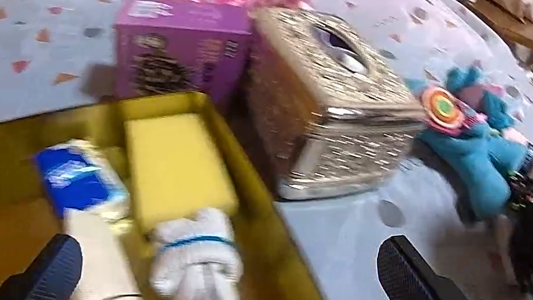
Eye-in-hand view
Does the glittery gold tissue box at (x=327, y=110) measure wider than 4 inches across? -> yep
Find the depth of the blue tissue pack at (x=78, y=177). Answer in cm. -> 24.9 centimetres
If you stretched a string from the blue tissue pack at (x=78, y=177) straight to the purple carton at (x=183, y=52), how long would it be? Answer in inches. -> 5.4 inches
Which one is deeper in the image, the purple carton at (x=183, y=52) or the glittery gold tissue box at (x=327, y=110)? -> the purple carton
